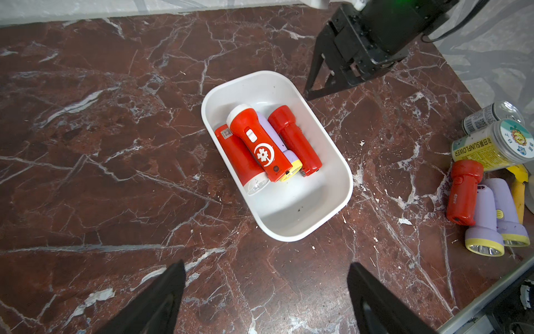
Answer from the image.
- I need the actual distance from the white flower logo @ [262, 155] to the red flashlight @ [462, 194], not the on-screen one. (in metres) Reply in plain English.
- As the crow flies, the white flower logo @ [262, 155] to the red flashlight @ [462, 194] is 0.395 m.
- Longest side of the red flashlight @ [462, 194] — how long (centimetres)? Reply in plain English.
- At full length, the red flashlight @ [462, 194] measures close to 12.6 cm.
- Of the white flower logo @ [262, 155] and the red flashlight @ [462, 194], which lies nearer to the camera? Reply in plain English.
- Between the red flashlight @ [462, 194] and the white flower logo @ [262, 155], the nearer to the camera turns out to be the white flower logo.
